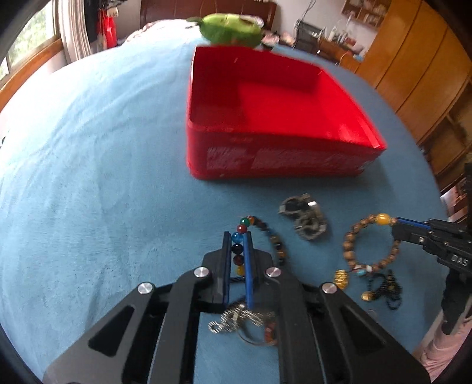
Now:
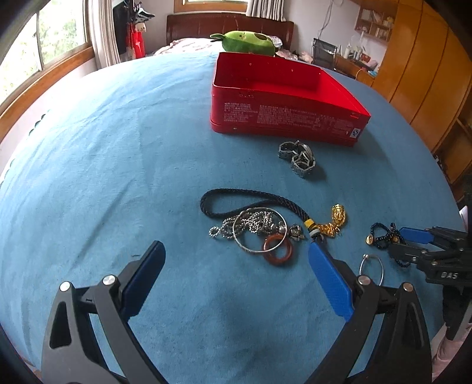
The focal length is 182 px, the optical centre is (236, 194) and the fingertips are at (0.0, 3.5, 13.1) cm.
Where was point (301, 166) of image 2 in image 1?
[307, 232]
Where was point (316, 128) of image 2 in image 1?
[322, 167]
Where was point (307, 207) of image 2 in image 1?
[310, 276]
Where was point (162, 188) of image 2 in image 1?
[143, 280]
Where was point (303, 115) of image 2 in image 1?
[311, 156]
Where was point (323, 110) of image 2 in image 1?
[336, 148]
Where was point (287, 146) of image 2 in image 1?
[291, 203]
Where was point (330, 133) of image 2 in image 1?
[337, 169]
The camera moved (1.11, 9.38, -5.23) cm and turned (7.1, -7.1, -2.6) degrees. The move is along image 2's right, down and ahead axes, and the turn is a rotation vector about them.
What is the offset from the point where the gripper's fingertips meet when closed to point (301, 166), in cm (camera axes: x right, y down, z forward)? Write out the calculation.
Match in image 1: (307, 232)
Lens distortion: small
Without the rotation = (307, 232) rotated by (-7.1, 7.1, 2.6) degrees = (335, 264)
Disparity in y = 264 − 166 = 98 px
Pixels from centre = 264 − 194 = 70 px
Depth = (focal length × move down − pixels from centre × move ahead) ÷ disparity = (182 × 9.38 − 70 × (-5.23)) ÷ 98 = (1707.16 − (-366.1)) ÷ 98 = 2073.26 ÷ 98 = 21.2 cm
Right of the camera ≈ 8.0 cm
Down from the camera ≈ -3.5 cm
From the fingertips = (right, down, depth) − fingertips = (8.0, -3.5, 21.2) − (0.0, 3.5, 13.1) = (8.0, -7.0, 8.1) cm
Between the fingers? no
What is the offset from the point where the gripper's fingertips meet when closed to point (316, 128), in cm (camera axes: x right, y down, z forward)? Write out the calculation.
Match in image 1: (322, 167)
Lens distortion: too large to triangulate
Estimated depth ≈ 23.7 cm
Right of the camera ≈ 11.8 cm
Down from the camera ≈ -9.7 cm
From the fingertips = (right, down, depth) − fingertips = (11.8, -9.7, 23.7) − (0.0, 3.5, 13.1) = (11.8, -13.2, 10.6) cm
Between the fingers? no
